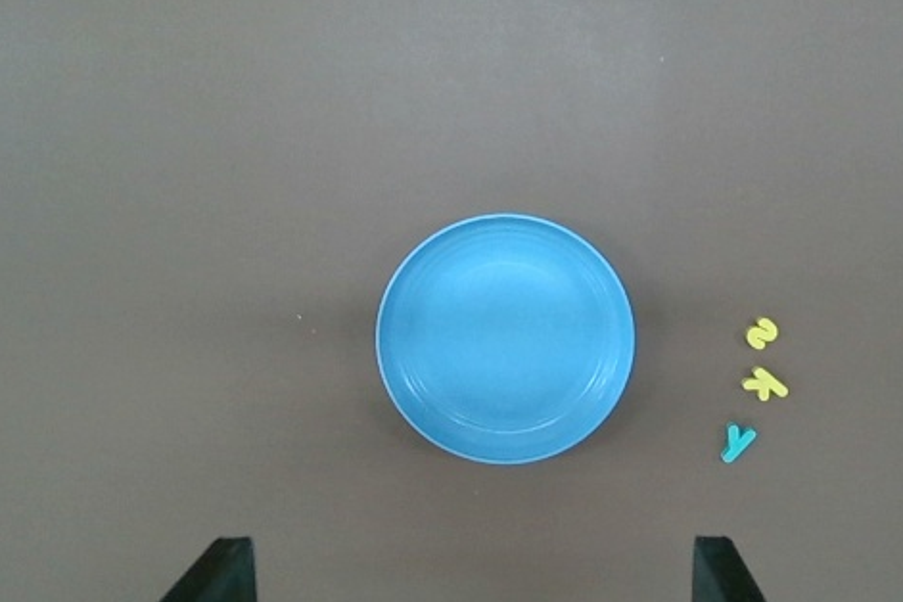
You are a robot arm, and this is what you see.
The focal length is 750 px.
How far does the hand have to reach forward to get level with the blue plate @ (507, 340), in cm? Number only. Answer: 42.4
